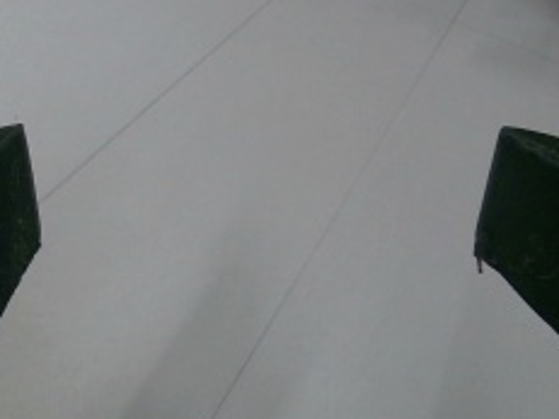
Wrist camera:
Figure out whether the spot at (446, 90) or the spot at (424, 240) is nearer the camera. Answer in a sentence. The spot at (424, 240) is nearer the lens.
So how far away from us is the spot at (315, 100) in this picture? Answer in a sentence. Its depth is about 9.7 in.
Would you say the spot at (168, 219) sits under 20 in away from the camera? Yep
